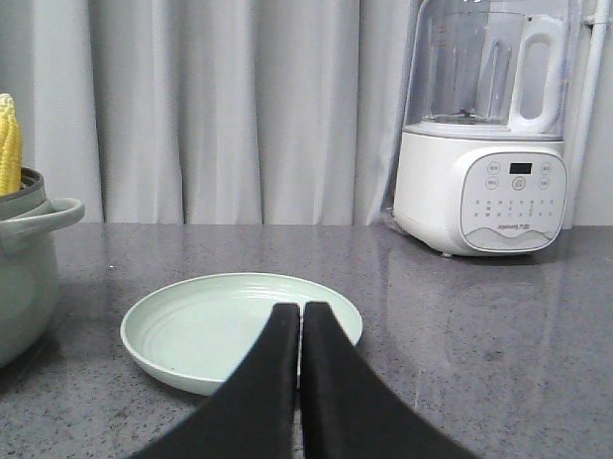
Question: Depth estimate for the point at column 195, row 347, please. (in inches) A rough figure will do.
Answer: 16 inches

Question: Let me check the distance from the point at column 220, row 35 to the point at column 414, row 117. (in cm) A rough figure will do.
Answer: 33 centimeters

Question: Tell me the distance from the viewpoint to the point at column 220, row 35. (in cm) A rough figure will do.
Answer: 76 centimeters

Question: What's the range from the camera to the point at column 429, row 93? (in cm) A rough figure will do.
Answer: 76 centimeters

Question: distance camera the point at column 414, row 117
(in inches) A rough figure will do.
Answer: 31 inches

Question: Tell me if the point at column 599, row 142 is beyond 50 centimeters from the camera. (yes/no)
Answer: yes

